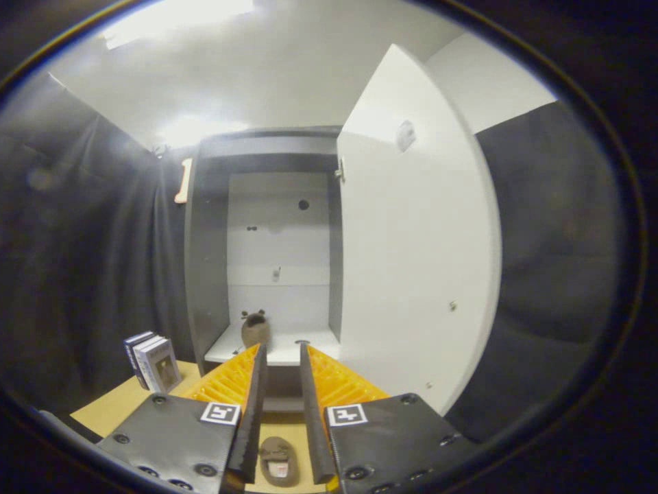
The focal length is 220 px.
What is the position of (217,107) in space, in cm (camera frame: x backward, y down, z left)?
(-124.6, -125.7, 78.6)

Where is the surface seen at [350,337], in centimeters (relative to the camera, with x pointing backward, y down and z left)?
(-42.5, 21.1, -5.0)

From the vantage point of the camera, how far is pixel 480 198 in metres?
0.139

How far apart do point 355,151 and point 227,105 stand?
61.68 inches

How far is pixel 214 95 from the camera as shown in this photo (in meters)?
1.208

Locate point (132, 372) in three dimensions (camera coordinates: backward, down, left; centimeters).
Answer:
(-53.8, 63.7, 83.2)

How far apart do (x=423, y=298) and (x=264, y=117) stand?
1664mm

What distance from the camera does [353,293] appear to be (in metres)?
0.428

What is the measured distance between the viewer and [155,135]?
113.4cm

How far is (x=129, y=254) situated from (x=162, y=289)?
260mm

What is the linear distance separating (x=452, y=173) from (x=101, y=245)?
1.083m

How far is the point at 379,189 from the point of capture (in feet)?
1.043

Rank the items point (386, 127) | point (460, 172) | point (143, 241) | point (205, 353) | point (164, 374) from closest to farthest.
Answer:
point (460, 172) → point (386, 127) → point (205, 353) → point (164, 374) → point (143, 241)

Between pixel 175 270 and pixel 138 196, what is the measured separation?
0.479 m

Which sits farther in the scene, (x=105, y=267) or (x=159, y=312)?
(x=159, y=312)

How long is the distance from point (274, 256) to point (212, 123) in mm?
1338

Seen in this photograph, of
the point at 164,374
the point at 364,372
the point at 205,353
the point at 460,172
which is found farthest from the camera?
the point at 164,374

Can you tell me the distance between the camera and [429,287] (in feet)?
0.680

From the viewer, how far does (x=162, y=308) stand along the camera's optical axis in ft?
2.749

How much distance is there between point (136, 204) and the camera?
30.36 inches

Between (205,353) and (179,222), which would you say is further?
(179,222)

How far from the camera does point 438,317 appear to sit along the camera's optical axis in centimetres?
18.7

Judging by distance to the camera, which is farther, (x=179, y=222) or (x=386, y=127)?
(x=179, y=222)
